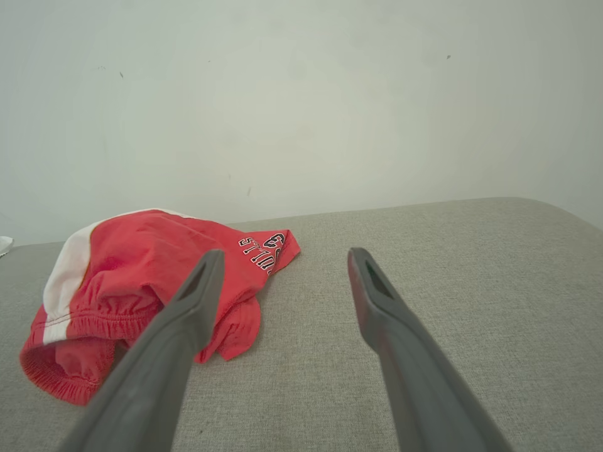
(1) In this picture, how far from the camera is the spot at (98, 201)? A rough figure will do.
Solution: ~0.64 m
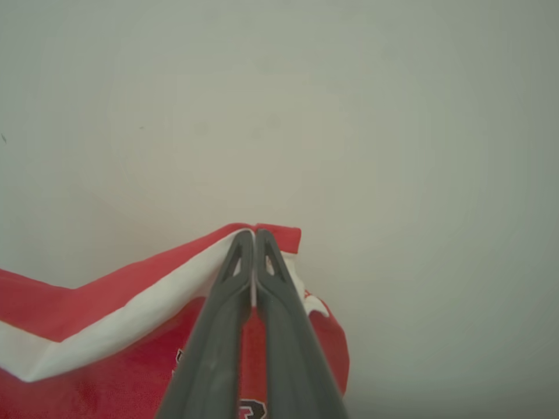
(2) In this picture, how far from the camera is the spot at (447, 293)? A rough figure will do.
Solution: ~0.29 m
